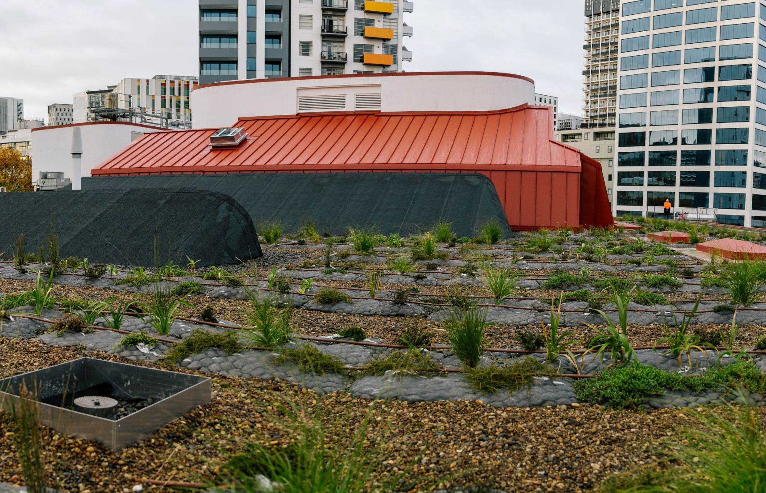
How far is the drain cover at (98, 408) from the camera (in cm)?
333.0
